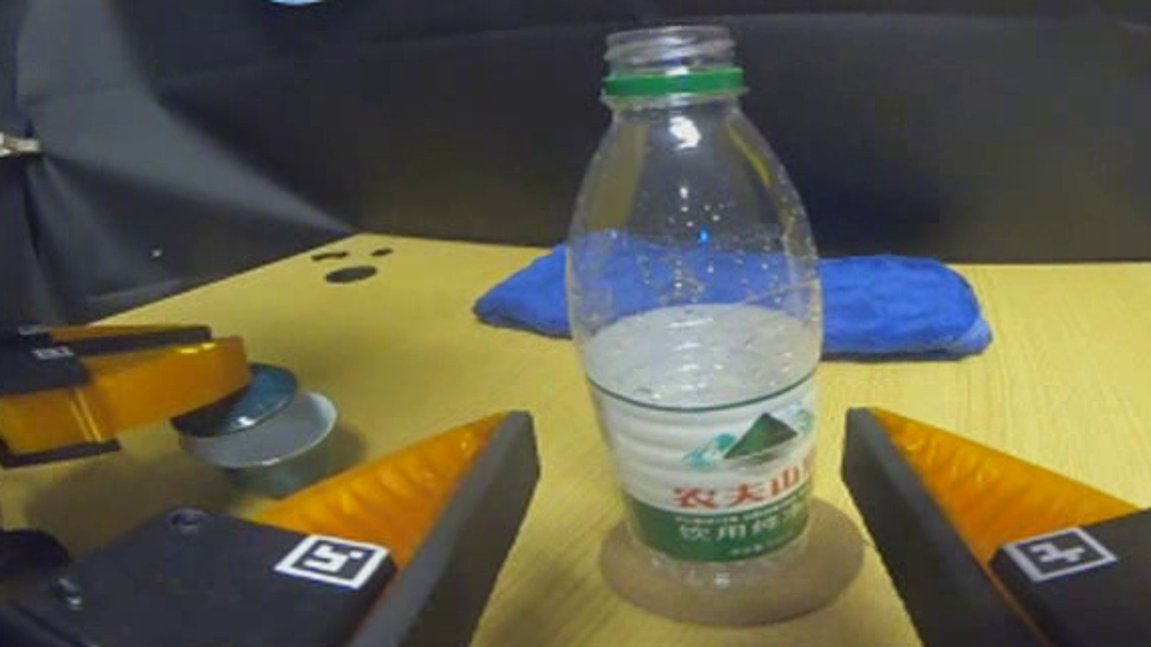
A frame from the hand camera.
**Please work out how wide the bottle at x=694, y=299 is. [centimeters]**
around 6.7 centimeters

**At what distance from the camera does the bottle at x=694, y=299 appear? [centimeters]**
around 16.7 centimeters

